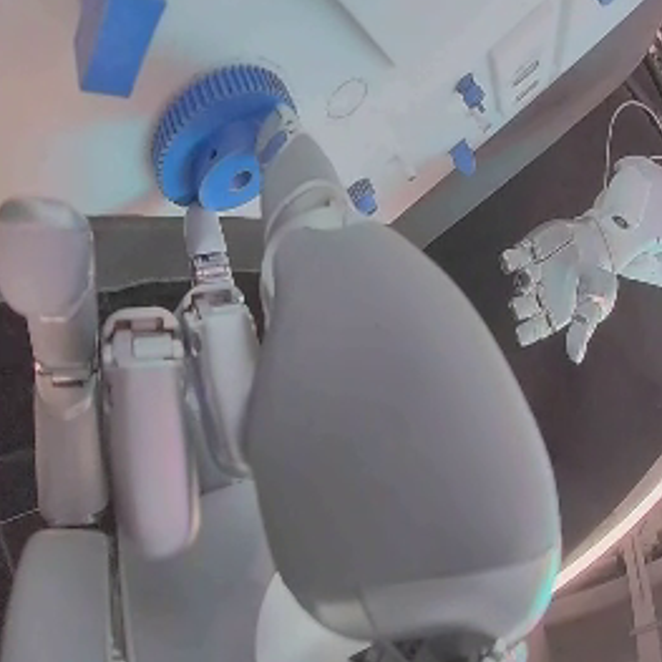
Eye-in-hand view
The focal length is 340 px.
The gear at x=222, y=132: less than 10 inches from camera? Yes
So how far is the point at x=537, y=23 from the gear at x=222, y=132 (inches)? A rough figure will do. Number only. 8
Please tell me the depth of the point at x=537, y=23 as seen from the camera. In inches, please. A rough figure will do. Number only. 6
